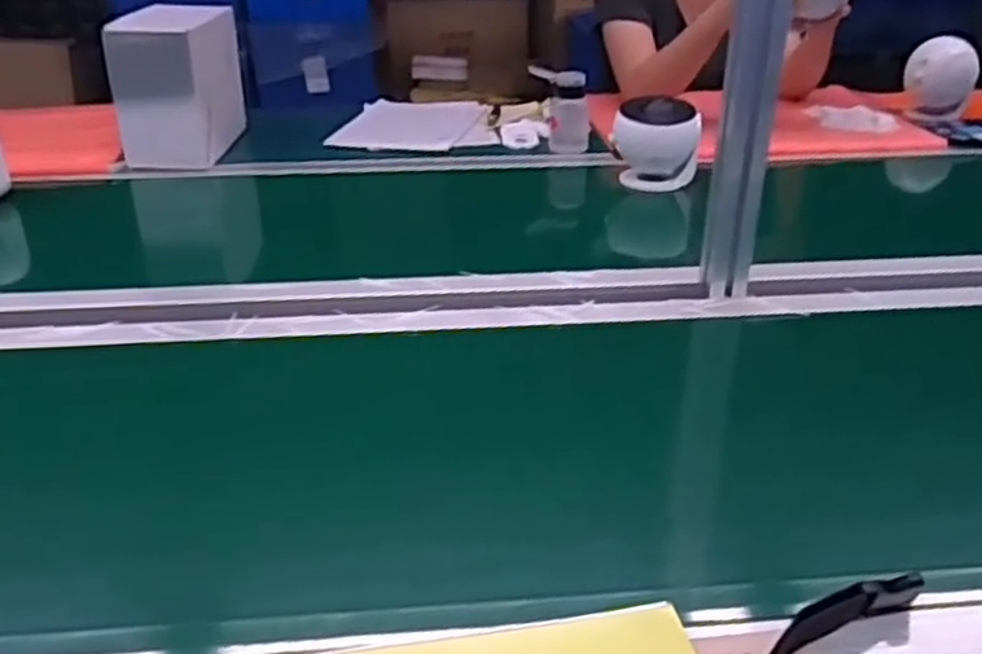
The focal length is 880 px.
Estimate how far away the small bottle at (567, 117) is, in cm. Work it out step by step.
Opposite edges: (569, 69), (569, 154)
True size ≈ 13.0 cm
Size in pixels = 154 - 69 = 85 px
Distance = focal length · true size / size in pixels = 880 · 13.0 / 85 = 134.6 cm
